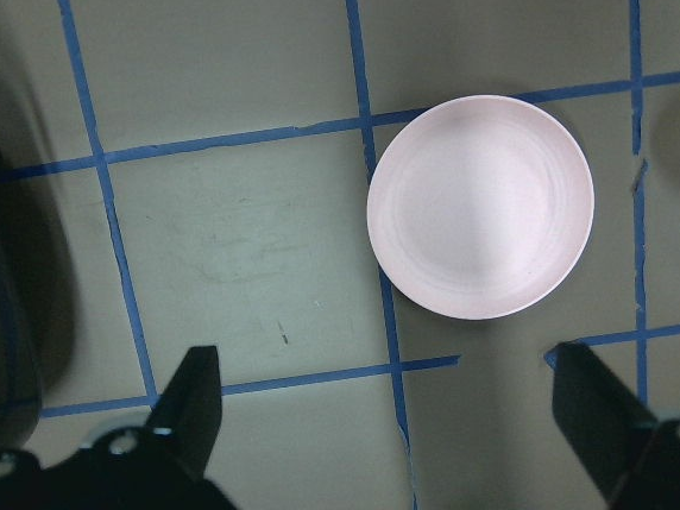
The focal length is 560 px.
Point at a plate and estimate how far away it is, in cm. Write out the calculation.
Position in the image: (483, 200)
Edge pixels: (367, 207), (593, 207)
Span in pixels = 593 - 367 = 226 px
Real span: about 19.7 cm
Depth = focal length * real span / span in pixels = 560 * 19.7 / 226 = 48.8 cm
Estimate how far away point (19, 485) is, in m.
0.091
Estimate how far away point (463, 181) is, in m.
0.502
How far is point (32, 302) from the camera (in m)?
0.523
